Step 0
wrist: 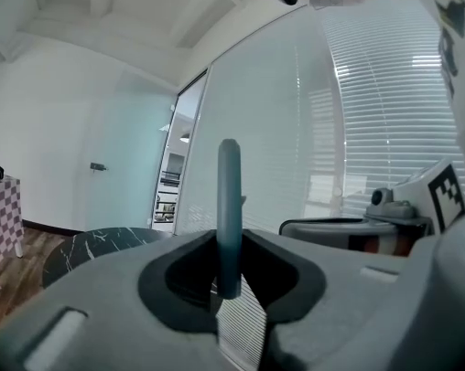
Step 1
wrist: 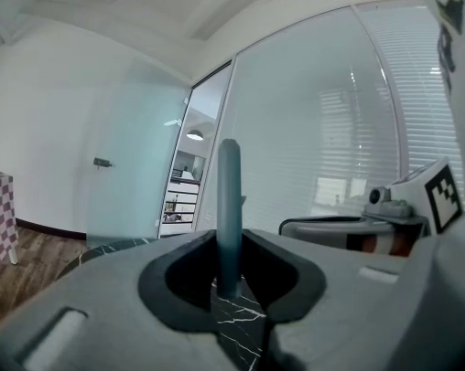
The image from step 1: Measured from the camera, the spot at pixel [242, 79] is 96 centimeters away.
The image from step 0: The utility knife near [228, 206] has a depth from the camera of 10 centimeters.
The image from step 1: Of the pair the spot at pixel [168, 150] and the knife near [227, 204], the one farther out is the spot at pixel [168, 150].
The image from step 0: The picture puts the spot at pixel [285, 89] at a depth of 61 centimeters.
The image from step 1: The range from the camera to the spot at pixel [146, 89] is 136 centimeters.
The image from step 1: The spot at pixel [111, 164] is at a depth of 127 centimeters.
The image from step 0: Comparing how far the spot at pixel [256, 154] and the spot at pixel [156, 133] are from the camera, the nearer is the spot at pixel [256, 154].
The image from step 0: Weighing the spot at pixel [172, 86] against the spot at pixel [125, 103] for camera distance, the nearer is the spot at pixel [125, 103].
